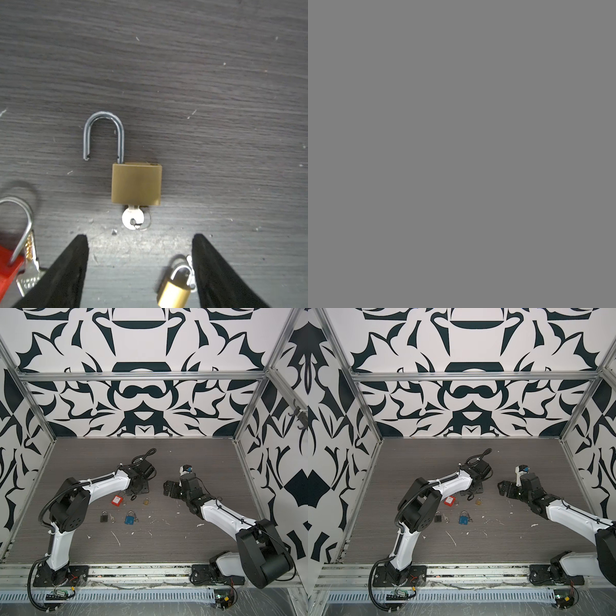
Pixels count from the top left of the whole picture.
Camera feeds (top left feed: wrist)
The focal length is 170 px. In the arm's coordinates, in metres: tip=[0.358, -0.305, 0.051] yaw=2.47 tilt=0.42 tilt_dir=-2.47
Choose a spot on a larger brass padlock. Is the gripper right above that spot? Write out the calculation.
Larger brass padlock: pixel (136, 184)
Spot straight below the gripper: (132, 218)
Gap right in the image ≈ 0.002 m
Gap up in the image ≈ 0.026 m
Image right, in the arm's axes = (cos(yaw), sin(yaw)) = (cos(2.47), sin(2.47)) = (-0.783, 0.622)
Image up, in the arm's axes = (-sin(yaw), cos(yaw)) = (-0.622, -0.783)
Move = gap right * image right + gap up * image up = 0.002 * (-0.783, 0.622) + 0.026 * (-0.622, -0.783) = (-0.018, -0.019) m
New position = tip + move = (0.358, -0.305) + (-0.018, -0.019) = (0.340, -0.324) m
Distance to move = sqrt((-0.018)^2 + (-0.019)^2) = 0.026 m
Lined up (within 0.02 m)? 0.026 >= 0.02, so no
